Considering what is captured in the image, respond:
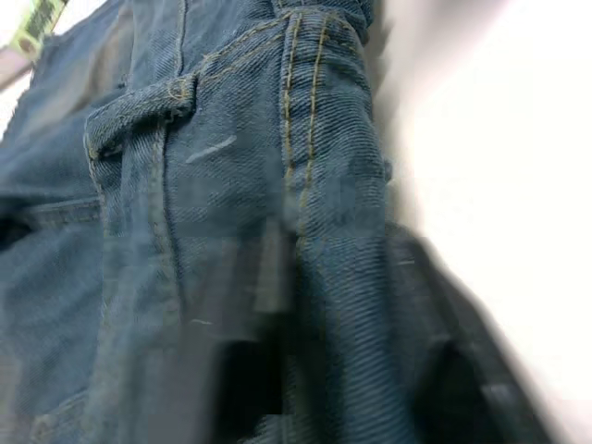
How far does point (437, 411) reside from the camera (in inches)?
2.41

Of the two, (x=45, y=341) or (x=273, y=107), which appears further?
(x=45, y=341)

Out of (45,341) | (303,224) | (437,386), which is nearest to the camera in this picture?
(437,386)

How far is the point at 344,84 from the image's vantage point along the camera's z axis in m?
0.111

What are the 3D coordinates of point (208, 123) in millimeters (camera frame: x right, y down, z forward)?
(-28, -31, 116)

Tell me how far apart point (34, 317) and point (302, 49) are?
0.533ft

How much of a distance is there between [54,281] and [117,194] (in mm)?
64

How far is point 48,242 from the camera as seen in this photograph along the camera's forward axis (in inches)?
7.06

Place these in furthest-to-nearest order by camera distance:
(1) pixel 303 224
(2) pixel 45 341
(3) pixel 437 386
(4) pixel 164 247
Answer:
(2) pixel 45 341 → (4) pixel 164 247 → (1) pixel 303 224 → (3) pixel 437 386

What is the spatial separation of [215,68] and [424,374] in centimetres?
10.8

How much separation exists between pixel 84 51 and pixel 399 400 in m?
0.301

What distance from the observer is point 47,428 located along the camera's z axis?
12.7 centimetres

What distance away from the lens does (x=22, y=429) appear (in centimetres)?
13.2

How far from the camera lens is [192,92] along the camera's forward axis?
0.120m

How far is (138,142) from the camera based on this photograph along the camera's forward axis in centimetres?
12.9

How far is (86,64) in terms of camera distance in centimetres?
24.5

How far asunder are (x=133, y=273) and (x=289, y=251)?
0.226 feet

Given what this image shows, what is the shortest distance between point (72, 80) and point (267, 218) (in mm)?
227

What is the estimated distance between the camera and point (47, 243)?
0.179 m

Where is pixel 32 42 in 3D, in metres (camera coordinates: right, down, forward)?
(-0.318, -0.218, 0.434)

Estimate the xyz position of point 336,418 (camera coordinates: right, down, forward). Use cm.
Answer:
(0.8, 3.9, 7.2)

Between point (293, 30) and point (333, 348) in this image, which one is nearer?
point (333, 348)
